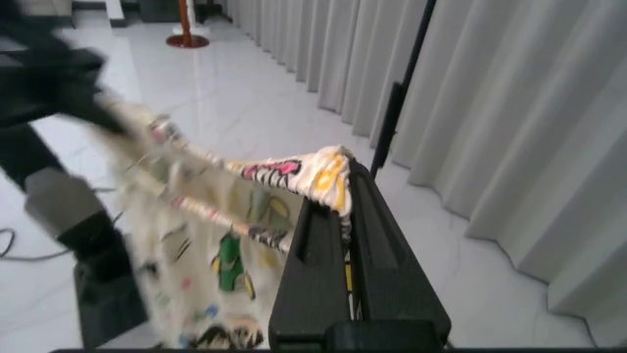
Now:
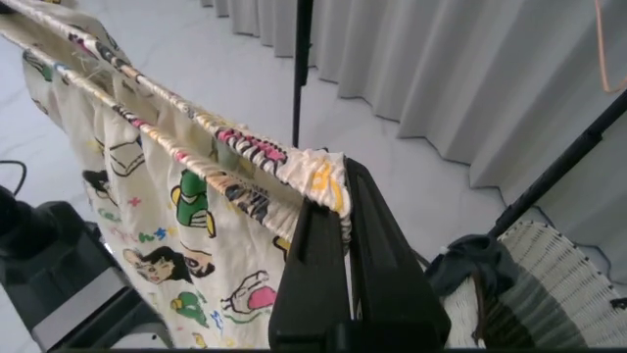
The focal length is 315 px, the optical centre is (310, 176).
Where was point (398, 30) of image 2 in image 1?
[481, 130]
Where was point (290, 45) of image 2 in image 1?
[369, 125]
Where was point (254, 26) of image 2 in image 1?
[338, 103]
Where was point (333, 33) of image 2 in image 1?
[413, 122]
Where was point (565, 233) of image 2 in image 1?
out of view
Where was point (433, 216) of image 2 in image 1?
[499, 334]
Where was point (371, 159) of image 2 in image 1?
[432, 256]
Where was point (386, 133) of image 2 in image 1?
[453, 229]
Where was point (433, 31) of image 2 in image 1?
[520, 137]
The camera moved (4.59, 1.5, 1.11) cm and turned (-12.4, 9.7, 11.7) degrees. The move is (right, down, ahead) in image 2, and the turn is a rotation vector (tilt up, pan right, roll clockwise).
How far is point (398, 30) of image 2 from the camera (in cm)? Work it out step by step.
Same point in image 1: (481, 130)
Lens distortion: small
With the camera's turn undone = (481, 130) rotated by (12.4, -9.7, -11.7) degrees = (407, 34)
Shift in x = 407 - 398 = 9 px, too small to triangulate
Estimated depth: about 134.9 cm
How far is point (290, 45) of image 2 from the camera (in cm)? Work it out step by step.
Same point in image 1: (369, 125)
Lens distortion: small
With the camera's turn undone = (369, 125) rotated by (12.4, -9.7, -11.7) degrees = (298, 47)
Shift in x = 298 - 290 = 8 px, too small to triangulate
Estimated depth: about 189.6 cm
